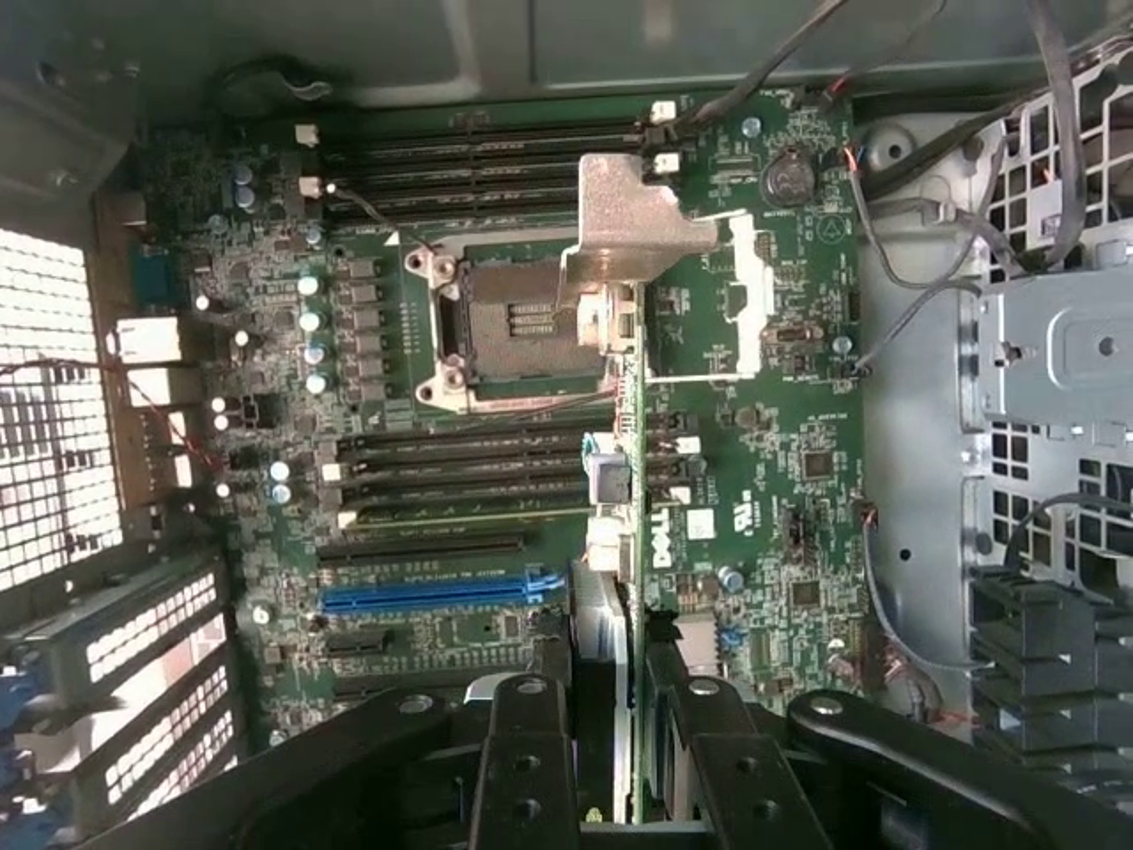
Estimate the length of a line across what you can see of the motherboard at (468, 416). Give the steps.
True size ≈ 29.6 cm
Edges: (163, 437), (857, 390)
Apparent size = √((857 − 163)² + (437 − 390)²) = 696 px
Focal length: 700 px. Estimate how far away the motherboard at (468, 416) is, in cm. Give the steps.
Distance = focal length × true size ÷ apparent size = 700 × 29.6 ÷ 696 = 29.8 cm
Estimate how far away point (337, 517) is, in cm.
30.5
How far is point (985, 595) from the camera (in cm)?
26.3
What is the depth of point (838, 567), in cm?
31.4
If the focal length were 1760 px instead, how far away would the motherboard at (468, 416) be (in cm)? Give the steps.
Distance = focal length × true size ÷ apparent size = 1760 × 29.6 ÷ 696 = 74.9 cm
